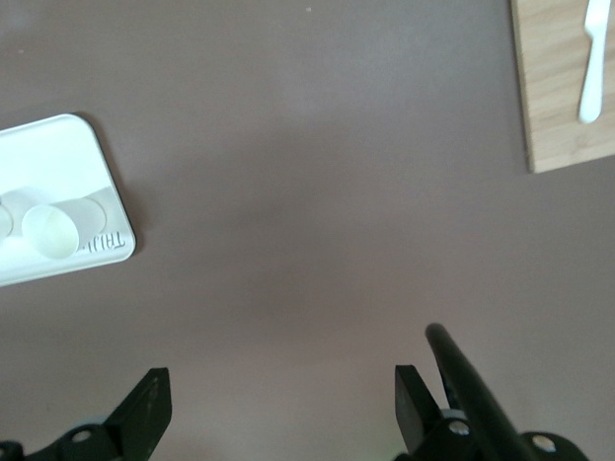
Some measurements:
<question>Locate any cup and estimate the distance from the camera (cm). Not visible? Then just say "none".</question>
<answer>column 50, row 231, 50.3 centimetres</answer>
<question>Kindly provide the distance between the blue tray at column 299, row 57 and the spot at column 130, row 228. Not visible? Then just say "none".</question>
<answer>none</answer>
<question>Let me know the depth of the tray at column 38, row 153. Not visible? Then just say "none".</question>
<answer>54.0 centimetres</answer>
